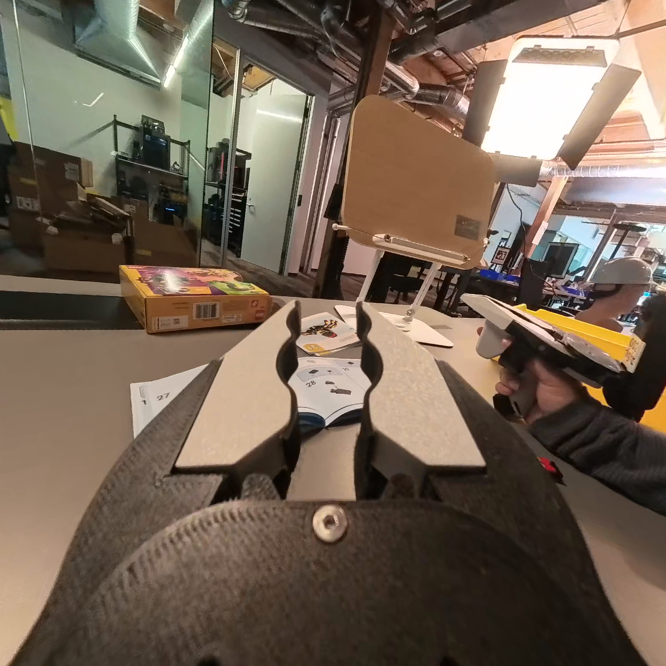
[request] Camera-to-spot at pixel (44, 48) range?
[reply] 3.50 meters.
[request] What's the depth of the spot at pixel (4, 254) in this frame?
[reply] 2.47 meters.
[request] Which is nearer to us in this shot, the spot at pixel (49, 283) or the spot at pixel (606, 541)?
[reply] The spot at pixel (606, 541).
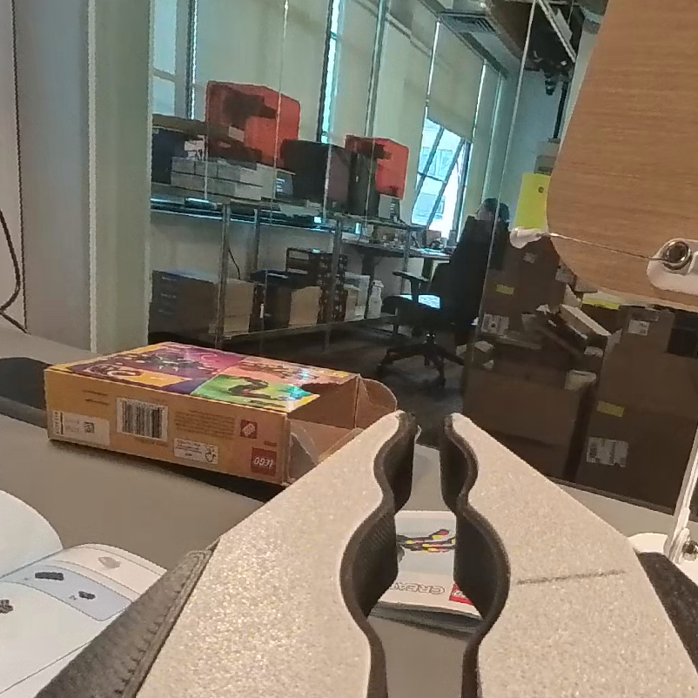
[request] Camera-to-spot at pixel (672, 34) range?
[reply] 0.33 meters.
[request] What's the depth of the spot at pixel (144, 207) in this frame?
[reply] 3.74 meters.
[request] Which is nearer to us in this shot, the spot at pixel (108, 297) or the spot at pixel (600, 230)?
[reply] The spot at pixel (600, 230).
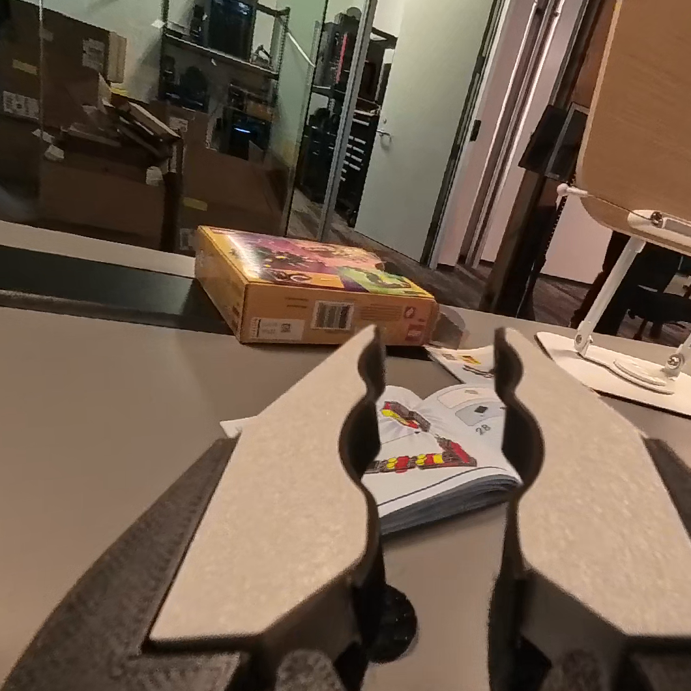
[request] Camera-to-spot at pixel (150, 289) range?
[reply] 0.44 meters.
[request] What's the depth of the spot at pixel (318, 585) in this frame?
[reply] 0.07 meters.
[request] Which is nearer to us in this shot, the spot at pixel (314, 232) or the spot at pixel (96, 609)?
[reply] The spot at pixel (96, 609).
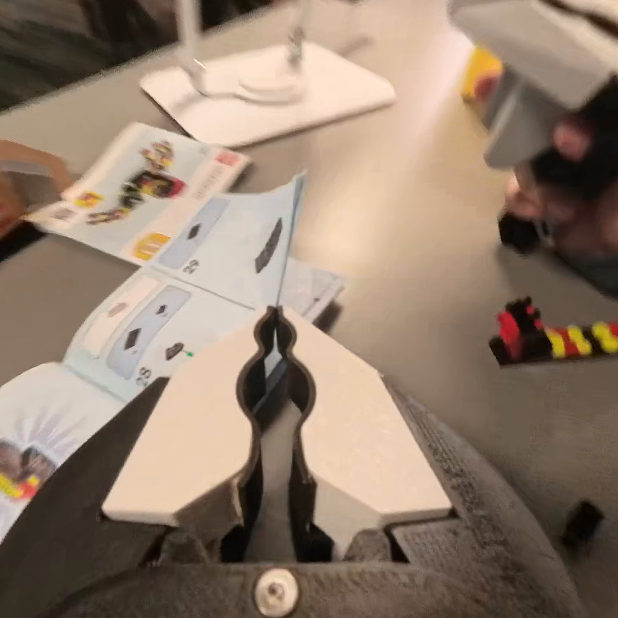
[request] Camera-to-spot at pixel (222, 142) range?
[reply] 0.33 meters.
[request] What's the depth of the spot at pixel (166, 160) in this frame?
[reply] 0.29 meters.
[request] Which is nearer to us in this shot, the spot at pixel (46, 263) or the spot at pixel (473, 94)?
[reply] The spot at pixel (46, 263).
